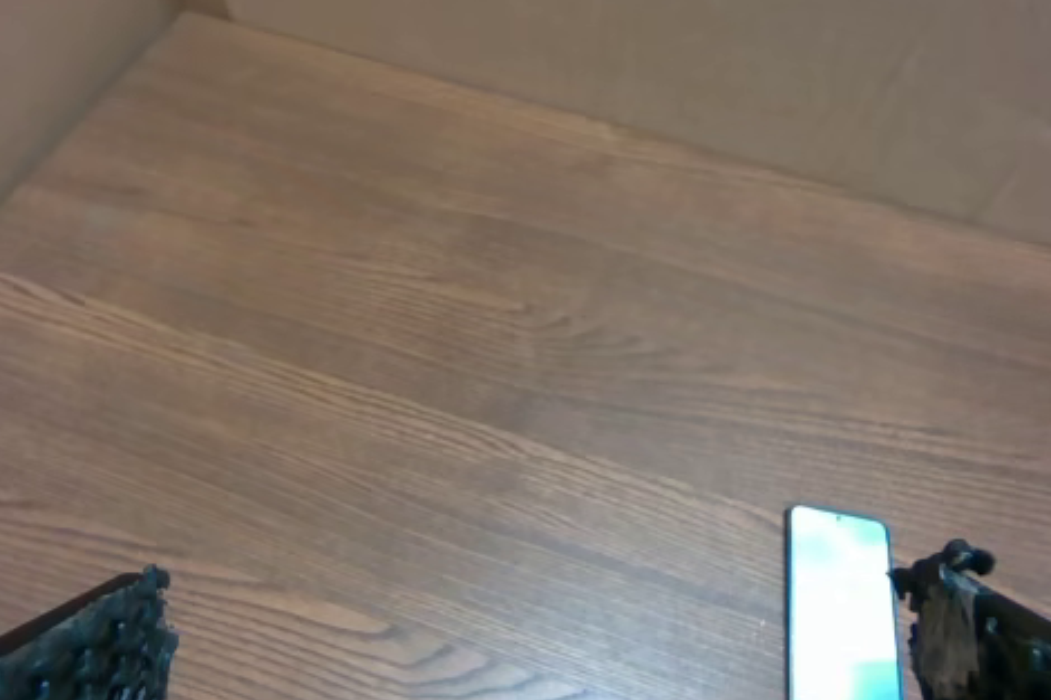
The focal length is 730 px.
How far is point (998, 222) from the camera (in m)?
0.725
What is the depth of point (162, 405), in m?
0.550
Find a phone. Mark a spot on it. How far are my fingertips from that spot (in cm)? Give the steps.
Where the fingertips would meet: at (509, 616), depth ≈ 9.5 cm
Phone: at (844, 656), depth ≈ 49.5 cm
Ahead = object depth - fingertip depth = 49.5 - 9.5 = 40.0 cm
Right of the fingertips ≈ 22.5 cm
Down from the fingertips ≈ 17.0 cm
Distance = √(ahead² + right² + down²) = √(40.0² + 22.5² + 17.0²) = 48.9 cm
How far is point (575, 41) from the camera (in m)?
0.703
